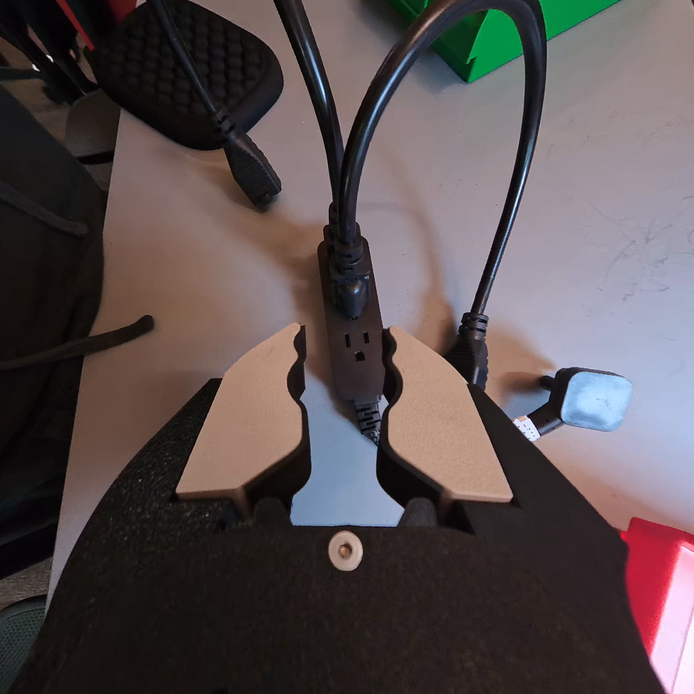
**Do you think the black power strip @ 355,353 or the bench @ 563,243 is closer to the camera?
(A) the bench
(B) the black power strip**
B

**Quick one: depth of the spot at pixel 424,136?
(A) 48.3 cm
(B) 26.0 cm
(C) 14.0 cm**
B

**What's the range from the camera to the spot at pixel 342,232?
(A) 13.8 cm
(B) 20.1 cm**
A

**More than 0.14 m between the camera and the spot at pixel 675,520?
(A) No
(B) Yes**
B

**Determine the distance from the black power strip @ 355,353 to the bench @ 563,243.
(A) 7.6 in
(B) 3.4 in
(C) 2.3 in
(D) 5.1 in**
A

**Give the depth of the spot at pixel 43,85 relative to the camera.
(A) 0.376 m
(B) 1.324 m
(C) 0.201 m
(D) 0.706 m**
B

